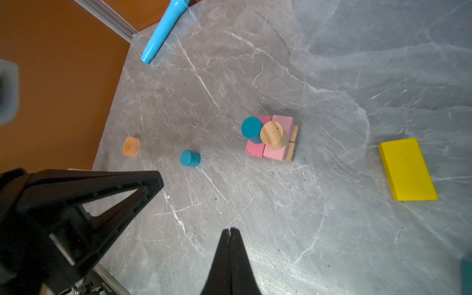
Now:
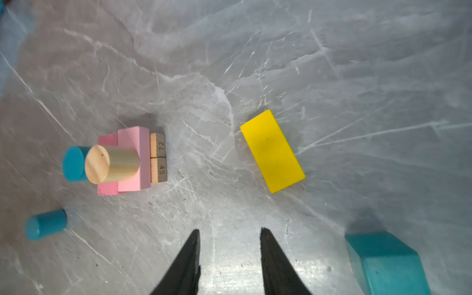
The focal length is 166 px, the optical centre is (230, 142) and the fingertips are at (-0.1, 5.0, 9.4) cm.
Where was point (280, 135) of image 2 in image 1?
[421, 161]
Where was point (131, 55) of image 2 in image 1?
[285, 64]
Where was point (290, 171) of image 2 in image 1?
[424, 190]
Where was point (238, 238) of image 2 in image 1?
[347, 224]
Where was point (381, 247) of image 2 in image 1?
out of view
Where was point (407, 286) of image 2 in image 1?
out of view
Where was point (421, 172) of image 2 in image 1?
out of view
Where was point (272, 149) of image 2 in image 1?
[409, 168]
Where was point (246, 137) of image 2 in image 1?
[384, 152]
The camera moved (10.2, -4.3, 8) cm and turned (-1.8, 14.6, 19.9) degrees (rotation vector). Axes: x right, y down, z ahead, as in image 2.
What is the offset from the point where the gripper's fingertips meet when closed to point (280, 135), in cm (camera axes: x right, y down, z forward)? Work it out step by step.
Same point in image 1: (421, 161)
Lens distortion: small
With the camera's turn undone = (421, 161) rotated by (1.8, -14.6, -19.9) degrees = (340, 106)
Shift in x = 340 - 280 = 60 px
Pixels from centre = 340 - 230 = 110 px
Depth = (focal length * move right - pixels from centre * move ahead) / shift = (166 * 10.2 - 110 * 8) / 60 = (1693.2 - 880) / 60 = 813.2 / 60 = 13.6 cm
Right of the camera = (x - centre x) * depth / focal length = (280 - 230) * 13.6 / 166 = 4.1 cm
Down from the camera = (y - centre y) * depth / focal length = (135 - 142) * 13.6 / 166 = -0.6 cm
Offset = (right, down, depth) - fingertips = (4.1, -0.6, 13.6) - (-0.1, 5.0, 9.4) = (4.2, -5.6, 4.2) cm
Would the fingertips close on that exact spot? no
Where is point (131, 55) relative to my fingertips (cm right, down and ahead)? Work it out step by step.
Same point in image 1: (285, 64)
Lens distortion: small
With the camera's turn undone = (285, 64) rotated by (1.8, -14.6, -19.9) degrees = (212, 53)
Shift in x = 212 - 131 = 81 px
Pixels from centre = 212 - 230 = -18 px
Depth = (focal length * move right - pixels from centre * move ahead) / shift = (166 * 10.2 - (-18) * 8) / 81 = (1693.2 - (-144)) / 81 = 1837.2 / 81 = 22.7 cm
Right of the camera ~ -13.6 cm
Down from the camera ~ -11.2 cm
Offset = (right, down, depth) - fingertips = (-13.6, -11.2, 22.7) - (-0.1, 5.0, 9.4) = (-13.5, -16.2, 13.3) cm
Would the fingertips close on that exact spot? no
